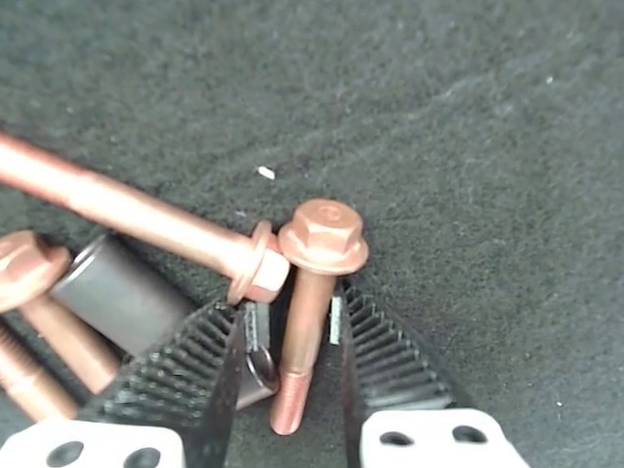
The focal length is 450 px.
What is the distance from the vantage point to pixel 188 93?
118mm

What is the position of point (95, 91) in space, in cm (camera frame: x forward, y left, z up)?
(11.7, 5.6, 3.7)

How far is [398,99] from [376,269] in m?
0.05

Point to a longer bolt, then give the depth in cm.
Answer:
(131, 208), 12.2 cm

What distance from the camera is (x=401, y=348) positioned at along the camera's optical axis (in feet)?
0.32

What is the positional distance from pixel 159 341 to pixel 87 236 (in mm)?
52

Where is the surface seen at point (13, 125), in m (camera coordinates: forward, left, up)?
(0.120, 0.079, 0.029)

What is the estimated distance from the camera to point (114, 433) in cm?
7.6

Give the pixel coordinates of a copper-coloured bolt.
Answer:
(308, 285)

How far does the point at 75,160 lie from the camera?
0.406 feet

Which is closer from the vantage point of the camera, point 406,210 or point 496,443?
point 496,443

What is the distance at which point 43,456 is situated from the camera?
71 mm

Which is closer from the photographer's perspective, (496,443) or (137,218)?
(496,443)

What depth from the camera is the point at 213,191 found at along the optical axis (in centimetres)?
13.0

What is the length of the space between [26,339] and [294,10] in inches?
5.04

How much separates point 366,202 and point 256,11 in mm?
59

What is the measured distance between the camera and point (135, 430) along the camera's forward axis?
0.08 metres

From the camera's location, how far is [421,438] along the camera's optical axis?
0.252 ft

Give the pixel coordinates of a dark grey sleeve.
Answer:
[125, 296]
